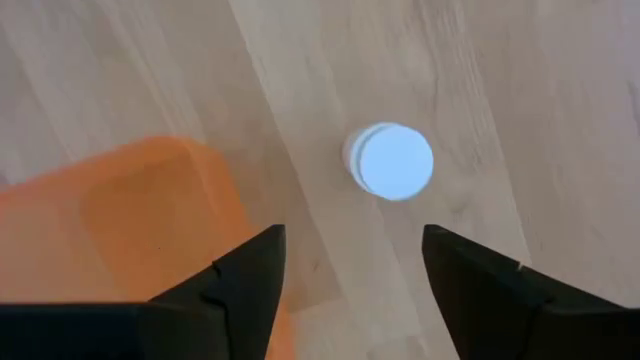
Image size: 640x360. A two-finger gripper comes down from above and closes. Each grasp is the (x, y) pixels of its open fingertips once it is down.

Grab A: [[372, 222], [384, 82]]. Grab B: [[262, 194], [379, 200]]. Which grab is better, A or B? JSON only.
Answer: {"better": "A", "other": "finger_hits_object"}

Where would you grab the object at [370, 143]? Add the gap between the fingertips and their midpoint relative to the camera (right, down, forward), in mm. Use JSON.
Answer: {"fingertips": [[358, 204], [406, 108]], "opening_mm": 56, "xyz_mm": [32, -13, 171]}

